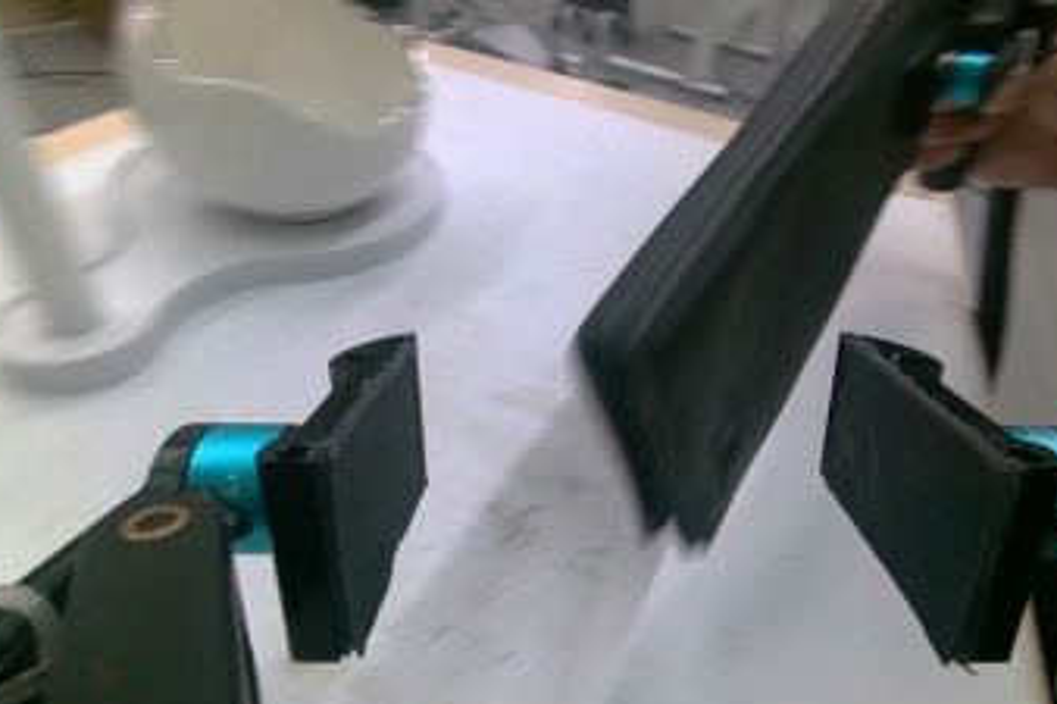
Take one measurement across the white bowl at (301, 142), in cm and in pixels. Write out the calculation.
Physical size ≈ 12.2 cm
Edge pixels: (139, 111), (423, 111)
Apparent size = 423 - 139 = 284 px
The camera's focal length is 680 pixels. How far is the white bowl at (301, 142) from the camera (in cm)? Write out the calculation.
Distance = focal length · physical size / apparent size = 680 · 12.2 / 284 = 29.2 cm
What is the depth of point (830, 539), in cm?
25.2
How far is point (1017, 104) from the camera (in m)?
0.300
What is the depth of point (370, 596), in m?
0.085
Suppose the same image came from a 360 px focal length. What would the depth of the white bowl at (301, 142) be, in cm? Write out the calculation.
Distance = focal length · physical size / apparent size = 360 · 12.2 / 284 = 15.5 cm
